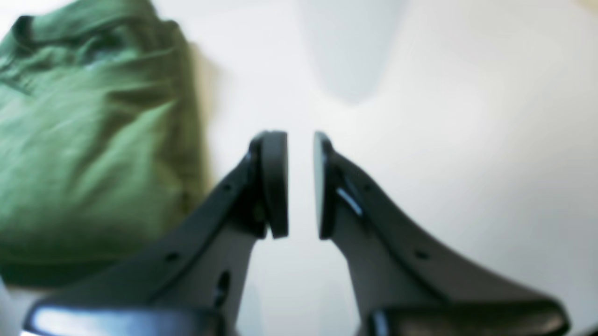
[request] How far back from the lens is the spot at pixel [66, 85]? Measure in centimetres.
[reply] From where the picture was taken, the spot at pixel [66, 85] is about 21.0 centimetres away.
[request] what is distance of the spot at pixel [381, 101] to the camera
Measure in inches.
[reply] The depth of the spot at pixel [381, 101] is 9.8 inches.
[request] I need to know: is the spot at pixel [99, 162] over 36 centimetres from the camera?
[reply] No.
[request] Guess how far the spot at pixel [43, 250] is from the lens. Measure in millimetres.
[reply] The distance between the lens and the spot at pixel [43, 250] is 172 millimetres.
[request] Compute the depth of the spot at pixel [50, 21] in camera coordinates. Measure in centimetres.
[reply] The estimated depth of the spot at pixel [50, 21] from the camera is 22.0 centimetres.
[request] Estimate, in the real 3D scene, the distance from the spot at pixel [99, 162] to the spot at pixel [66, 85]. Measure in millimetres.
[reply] The 3D distance between the spot at pixel [99, 162] and the spot at pixel [66, 85] comes to 83 millimetres.
